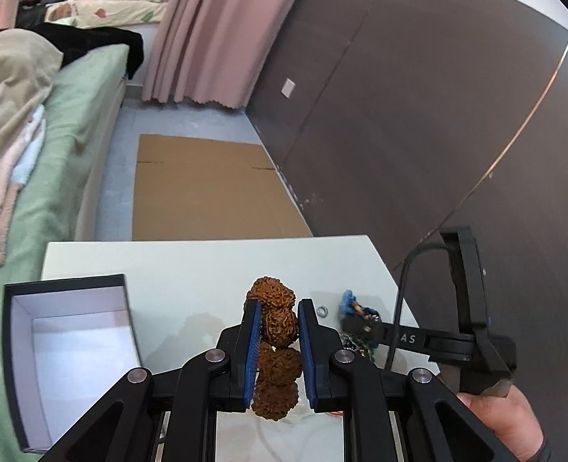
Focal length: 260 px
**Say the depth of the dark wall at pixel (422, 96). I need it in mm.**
612

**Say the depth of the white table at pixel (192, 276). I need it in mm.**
240

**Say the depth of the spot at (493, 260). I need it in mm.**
467

